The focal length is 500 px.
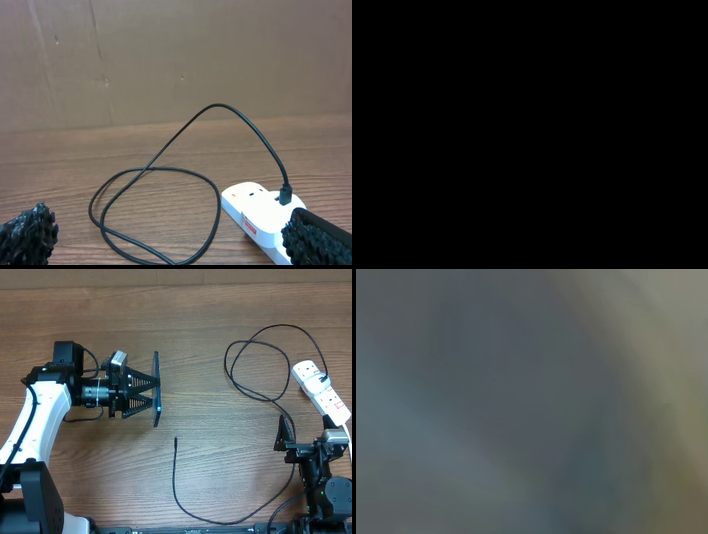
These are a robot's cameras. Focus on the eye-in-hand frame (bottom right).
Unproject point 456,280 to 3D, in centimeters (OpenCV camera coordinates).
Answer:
(-1.0, -1.6, 6.9)

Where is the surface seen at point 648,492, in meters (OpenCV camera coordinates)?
(0.019, 0.015, 0.081)

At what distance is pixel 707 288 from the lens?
0.231 ft

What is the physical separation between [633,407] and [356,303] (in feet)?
0.140

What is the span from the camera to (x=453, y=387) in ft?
0.242

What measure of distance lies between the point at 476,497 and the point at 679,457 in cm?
3.3

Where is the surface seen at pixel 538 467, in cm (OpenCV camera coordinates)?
(0.1, 1.0, 7.8)

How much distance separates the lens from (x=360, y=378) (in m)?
0.072

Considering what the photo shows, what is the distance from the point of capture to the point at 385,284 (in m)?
0.069

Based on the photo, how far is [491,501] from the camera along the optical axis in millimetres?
80

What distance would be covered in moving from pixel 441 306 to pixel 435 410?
0.015 metres

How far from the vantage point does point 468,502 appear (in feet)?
0.262

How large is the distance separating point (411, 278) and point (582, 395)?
0.029 meters

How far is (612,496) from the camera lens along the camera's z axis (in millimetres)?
81

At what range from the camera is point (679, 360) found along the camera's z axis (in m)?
0.074

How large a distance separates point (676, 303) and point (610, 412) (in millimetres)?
18

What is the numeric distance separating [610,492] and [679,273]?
34 mm

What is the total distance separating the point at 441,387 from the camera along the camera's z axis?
0.074m
